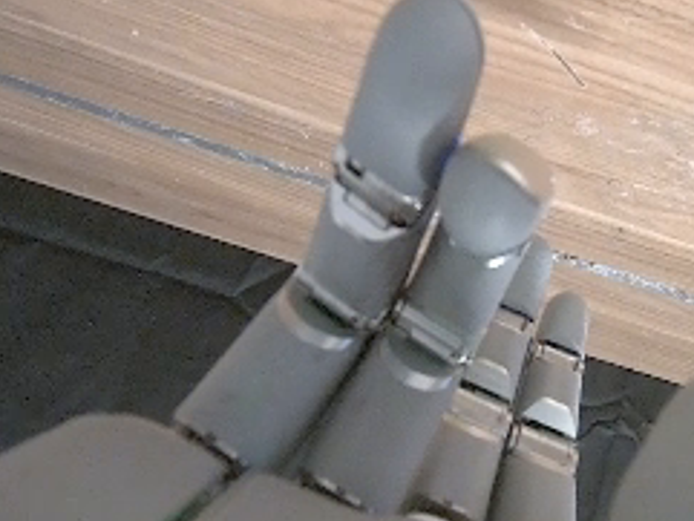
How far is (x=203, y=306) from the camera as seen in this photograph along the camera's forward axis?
2.274 feet

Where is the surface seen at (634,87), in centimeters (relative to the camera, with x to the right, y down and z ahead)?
(10.9, -6.1, 23.7)

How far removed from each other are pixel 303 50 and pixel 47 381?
509mm

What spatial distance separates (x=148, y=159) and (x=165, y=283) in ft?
0.64

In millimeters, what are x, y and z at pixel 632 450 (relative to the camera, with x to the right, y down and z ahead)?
(295, 181, 608)

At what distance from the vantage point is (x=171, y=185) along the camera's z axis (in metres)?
0.58

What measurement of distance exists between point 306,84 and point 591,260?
201 millimetres

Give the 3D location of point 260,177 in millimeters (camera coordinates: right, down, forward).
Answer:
(-54, -50, 483)

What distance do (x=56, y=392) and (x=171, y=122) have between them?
0.36m

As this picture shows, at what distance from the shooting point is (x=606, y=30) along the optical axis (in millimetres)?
217

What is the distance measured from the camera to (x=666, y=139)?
256mm

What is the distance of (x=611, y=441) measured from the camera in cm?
61.4

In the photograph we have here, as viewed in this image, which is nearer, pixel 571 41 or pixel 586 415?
pixel 571 41

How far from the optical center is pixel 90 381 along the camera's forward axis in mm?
689

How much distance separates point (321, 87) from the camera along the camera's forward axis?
33.4 cm

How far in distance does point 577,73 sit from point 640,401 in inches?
18.86

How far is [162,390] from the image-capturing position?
67.6 centimetres

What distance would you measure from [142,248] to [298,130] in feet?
1.23

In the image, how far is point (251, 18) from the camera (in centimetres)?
30.2
